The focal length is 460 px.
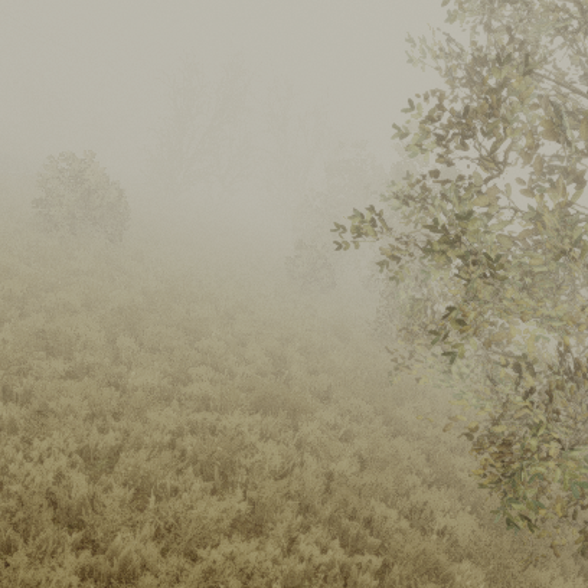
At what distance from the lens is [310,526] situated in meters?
5.52

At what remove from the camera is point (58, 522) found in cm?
452

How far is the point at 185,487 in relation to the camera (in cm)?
543

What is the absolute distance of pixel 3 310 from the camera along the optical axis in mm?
8033

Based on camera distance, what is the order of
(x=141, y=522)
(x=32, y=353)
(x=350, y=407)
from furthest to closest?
(x=350, y=407) > (x=32, y=353) > (x=141, y=522)

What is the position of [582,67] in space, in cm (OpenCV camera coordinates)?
(394, -305, 662)

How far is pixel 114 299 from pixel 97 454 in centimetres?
601

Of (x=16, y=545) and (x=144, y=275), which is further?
(x=144, y=275)

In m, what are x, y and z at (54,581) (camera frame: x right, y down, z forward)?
(-1.88, 2.26, 3.40)

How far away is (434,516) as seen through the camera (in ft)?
19.8

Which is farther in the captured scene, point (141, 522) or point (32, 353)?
point (32, 353)

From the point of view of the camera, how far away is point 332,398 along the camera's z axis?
9366 mm

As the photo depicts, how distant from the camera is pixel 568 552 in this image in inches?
252

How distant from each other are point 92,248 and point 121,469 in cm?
1059

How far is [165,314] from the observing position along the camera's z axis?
10431 mm

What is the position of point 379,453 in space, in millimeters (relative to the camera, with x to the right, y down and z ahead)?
(1302, 2434, 6789)

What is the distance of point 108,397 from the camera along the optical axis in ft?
20.6

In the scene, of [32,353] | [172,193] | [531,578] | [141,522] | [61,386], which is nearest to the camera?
[141,522]

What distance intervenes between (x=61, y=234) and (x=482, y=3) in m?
12.7

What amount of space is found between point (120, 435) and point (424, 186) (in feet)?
16.3

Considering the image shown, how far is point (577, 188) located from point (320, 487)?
491cm

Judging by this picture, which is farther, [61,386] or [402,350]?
[402,350]
